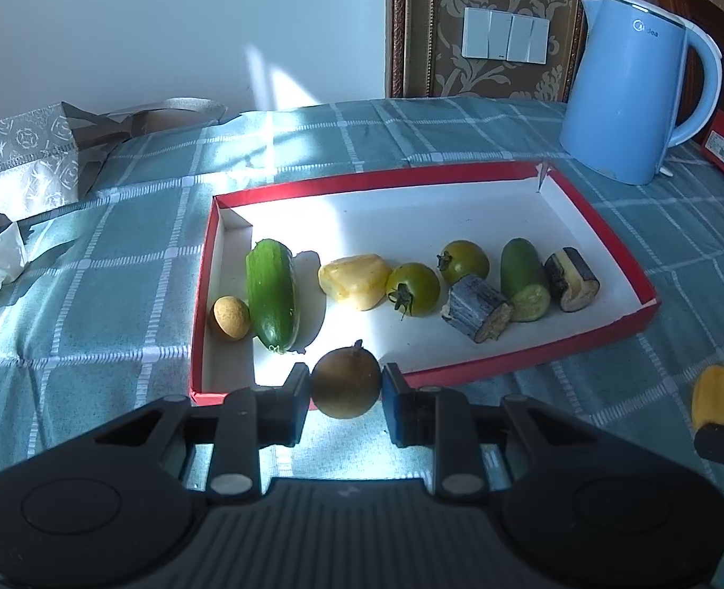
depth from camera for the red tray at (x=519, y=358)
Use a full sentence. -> The camera's distance to the red tray at (x=519, y=358) comes out to 21.6 centimetres.
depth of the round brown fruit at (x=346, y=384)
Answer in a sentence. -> The round brown fruit at (x=346, y=384) appears at a camera distance of 13.8 centimetres.
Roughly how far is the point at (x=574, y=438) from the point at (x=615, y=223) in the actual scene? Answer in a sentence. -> In the real scene, the point at (x=574, y=438) and the point at (x=615, y=223) are separated by 35.7 centimetres, point to point.
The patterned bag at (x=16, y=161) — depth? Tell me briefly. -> The patterned bag at (x=16, y=161) sits 30.1 centimetres from the camera.
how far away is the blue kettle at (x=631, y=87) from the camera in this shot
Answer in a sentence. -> Seen from the camera, the blue kettle at (x=631, y=87) lies at a depth of 33.1 centimetres.
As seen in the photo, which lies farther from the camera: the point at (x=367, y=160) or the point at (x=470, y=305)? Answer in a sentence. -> Ranking the point at (x=367, y=160) and the point at (x=470, y=305) by depth, the farther comes out as the point at (x=367, y=160).
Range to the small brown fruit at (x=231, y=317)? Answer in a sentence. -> The depth of the small brown fruit at (x=231, y=317) is 22.8 centimetres.
